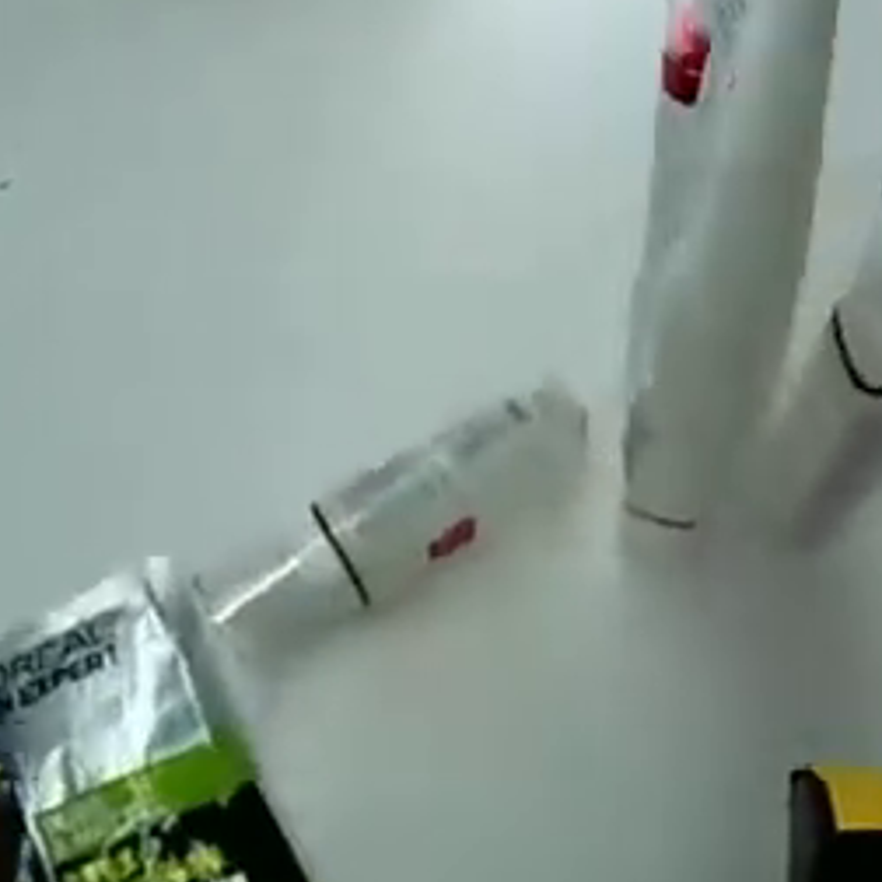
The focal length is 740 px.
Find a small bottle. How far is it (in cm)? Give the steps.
Pixel: (432, 505)
Edges: (223, 629), (583, 413)
Apparent size = sqrt((583 - 223)**2 + (629 - 413)**2) = 420 px
True size ~ 12.6 cm
Distance = focal length * true size / apparent size = 740 * 12.6 / 420 = 22.2 cm
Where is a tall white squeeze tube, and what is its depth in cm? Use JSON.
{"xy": [698, 372], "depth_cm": 13.9}
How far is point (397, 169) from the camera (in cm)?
33.3
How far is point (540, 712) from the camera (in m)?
0.194
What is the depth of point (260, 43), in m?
0.439
